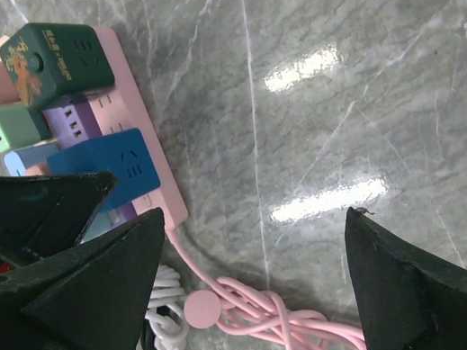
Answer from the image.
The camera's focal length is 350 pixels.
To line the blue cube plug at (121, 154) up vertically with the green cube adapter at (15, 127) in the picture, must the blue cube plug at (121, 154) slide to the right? No.
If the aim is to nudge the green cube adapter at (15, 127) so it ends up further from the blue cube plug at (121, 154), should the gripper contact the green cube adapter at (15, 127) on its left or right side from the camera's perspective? Right.
